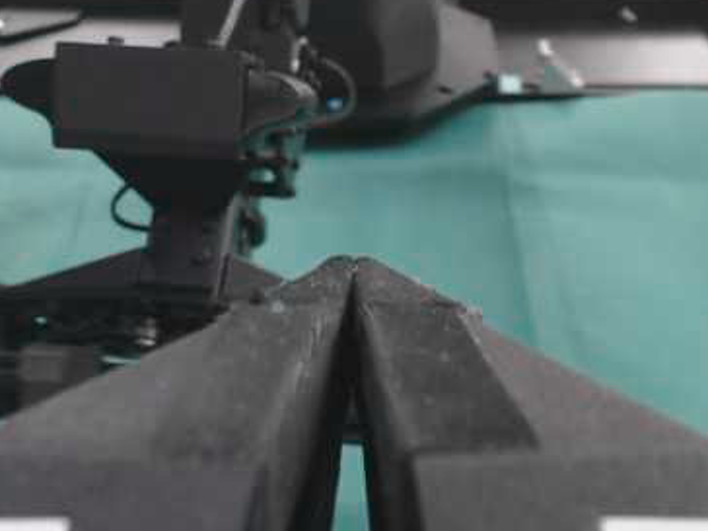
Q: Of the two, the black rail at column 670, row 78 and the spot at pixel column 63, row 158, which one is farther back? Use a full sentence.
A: Out of the black rail at column 670, row 78 and the spot at pixel column 63, row 158, the one further from the camera is the black rail at column 670, row 78.
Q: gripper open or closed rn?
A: It looks closed, with the fingertips together.
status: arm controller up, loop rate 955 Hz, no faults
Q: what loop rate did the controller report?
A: 955 Hz
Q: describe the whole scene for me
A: Two dark gripper fingers come up from the bottom of the frame over a green cloth-like surface. Black robotic-looking hardware with cables stands at the left and top. Behind it, a grey strip runs along the far edge of the green surface.
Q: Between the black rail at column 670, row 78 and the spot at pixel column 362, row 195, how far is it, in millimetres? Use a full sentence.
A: The Euclidean distance from the spot at pixel column 362, row 195 to the black rail at column 670, row 78 measures 224 millimetres.
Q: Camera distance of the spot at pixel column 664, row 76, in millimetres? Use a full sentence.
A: From where the picture was taken, the spot at pixel column 664, row 76 is about 725 millimetres away.
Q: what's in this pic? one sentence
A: A wrist camera view of dark gripper fingers in front of a green surface, with black mechanical equipment behind them.
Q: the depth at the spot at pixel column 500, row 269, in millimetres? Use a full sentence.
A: The spot at pixel column 500, row 269 sits 567 millimetres from the camera.
